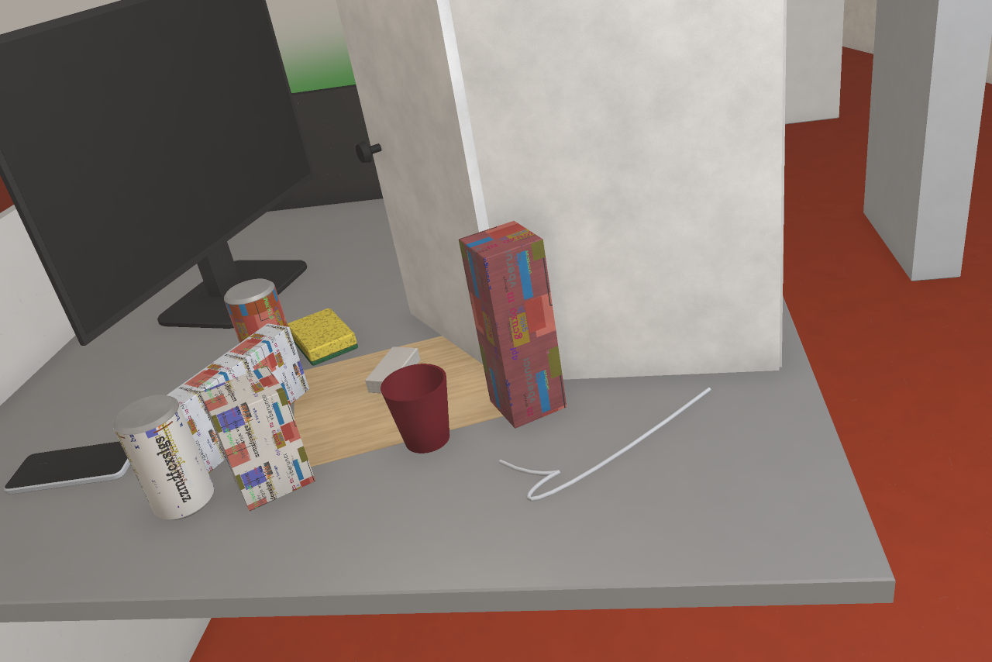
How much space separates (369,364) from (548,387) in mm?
289

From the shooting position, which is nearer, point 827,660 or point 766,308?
point 766,308

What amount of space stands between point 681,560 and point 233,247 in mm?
1123

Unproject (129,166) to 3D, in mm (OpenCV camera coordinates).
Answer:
(-506, -227, 1143)

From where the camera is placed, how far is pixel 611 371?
0.979 meters

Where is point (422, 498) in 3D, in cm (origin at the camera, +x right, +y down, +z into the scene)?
(-7.5, 17.1, 84.9)

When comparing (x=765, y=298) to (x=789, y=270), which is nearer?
(x=765, y=298)

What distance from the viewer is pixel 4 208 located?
14.908ft

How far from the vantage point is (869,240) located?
2.611 m

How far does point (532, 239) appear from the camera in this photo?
0.845m

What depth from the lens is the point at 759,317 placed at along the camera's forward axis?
912mm

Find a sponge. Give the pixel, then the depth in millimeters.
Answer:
(322,336), 1138 millimeters

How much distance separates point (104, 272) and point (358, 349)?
351mm

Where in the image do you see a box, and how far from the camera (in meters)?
[258,436], 0.846 meters

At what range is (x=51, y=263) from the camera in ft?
3.384

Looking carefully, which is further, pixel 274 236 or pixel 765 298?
pixel 274 236

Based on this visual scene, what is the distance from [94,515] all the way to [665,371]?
2.165ft

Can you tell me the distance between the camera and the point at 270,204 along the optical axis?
1443mm

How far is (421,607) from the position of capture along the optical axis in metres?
0.748
